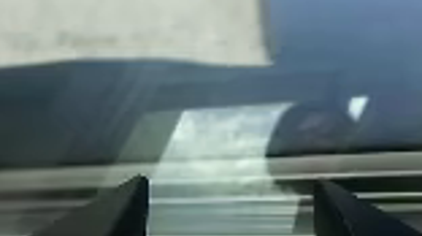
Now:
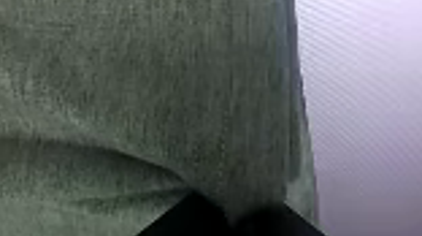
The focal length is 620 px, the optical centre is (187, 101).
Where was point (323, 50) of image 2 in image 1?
out of view
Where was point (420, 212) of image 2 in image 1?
out of view
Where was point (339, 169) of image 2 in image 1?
out of view
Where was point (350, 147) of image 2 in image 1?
out of view
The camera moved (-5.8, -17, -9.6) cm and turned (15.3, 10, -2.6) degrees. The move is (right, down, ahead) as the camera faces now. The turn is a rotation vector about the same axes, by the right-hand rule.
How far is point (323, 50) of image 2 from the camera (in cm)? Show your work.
Match in image 1: out of view, so can't triangulate
Depth ≈ 21.5 cm
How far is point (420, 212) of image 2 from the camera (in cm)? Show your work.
Match in image 1: out of view, so can't triangulate
Depth ≈ 23.7 cm
